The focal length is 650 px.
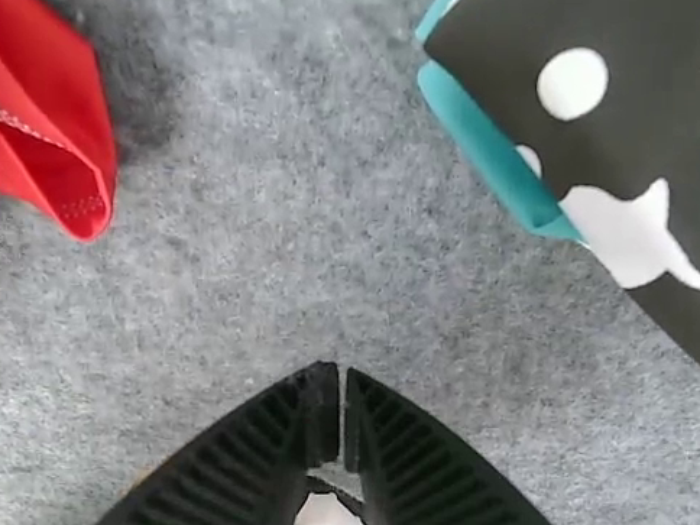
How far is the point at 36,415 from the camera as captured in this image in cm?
24.4

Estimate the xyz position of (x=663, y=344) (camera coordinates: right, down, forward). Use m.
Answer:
(0.098, 0.026, 0.199)

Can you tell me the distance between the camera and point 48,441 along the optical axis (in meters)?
0.25

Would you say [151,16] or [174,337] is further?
[174,337]

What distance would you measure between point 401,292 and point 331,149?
5.0 cm

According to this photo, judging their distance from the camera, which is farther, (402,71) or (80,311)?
(80,311)

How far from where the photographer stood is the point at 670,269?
4.25 inches

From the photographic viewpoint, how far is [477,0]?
0.357ft

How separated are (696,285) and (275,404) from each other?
0.08m

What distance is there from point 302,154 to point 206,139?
0.03m

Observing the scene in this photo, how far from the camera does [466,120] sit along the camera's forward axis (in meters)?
0.14

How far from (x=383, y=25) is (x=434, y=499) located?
0.12 meters

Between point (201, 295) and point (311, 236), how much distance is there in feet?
0.14

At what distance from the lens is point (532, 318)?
0.20 meters

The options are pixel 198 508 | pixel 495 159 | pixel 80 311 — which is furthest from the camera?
pixel 80 311

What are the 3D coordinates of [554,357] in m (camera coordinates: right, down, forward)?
(0.066, 0.031, 0.206)

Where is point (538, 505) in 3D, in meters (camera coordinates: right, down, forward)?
(0.071, 0.092, 0.241)

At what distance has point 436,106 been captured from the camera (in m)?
0.14

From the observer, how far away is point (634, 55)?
100 mm

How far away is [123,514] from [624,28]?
10.1cm

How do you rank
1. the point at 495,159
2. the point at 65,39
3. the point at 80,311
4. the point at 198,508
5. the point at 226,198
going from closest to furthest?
the point at 198,508 → the point at 495,159 → the point at 65,39 → the point at 226,198 → the point at 80,311

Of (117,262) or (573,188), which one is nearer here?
(573,188)

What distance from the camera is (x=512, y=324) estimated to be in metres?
0.20
